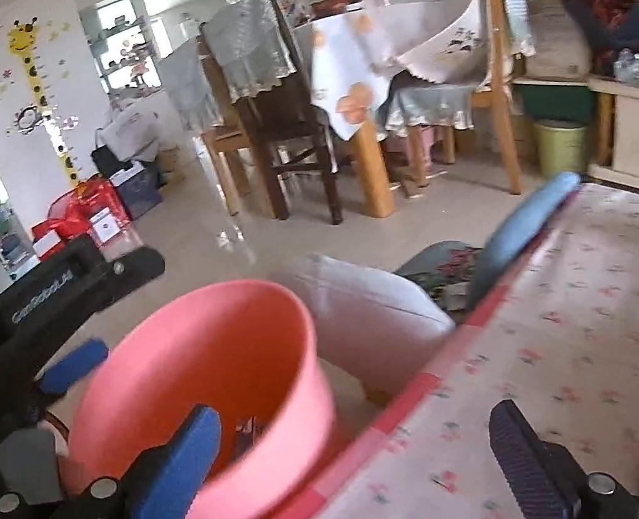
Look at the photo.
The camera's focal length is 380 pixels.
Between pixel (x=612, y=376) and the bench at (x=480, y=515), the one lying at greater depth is pixel (x=612, y=376).
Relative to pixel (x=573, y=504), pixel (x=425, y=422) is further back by 6.6 in.
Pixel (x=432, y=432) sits 8.4 in from the camera.
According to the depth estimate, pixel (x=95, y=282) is 4.9 in from the camera.
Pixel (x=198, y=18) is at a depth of 156.8 in.
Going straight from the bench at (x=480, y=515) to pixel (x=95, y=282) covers 8.5 in.
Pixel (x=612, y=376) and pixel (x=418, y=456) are 5.7 in apart.
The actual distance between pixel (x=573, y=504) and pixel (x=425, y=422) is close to 7.0 in.
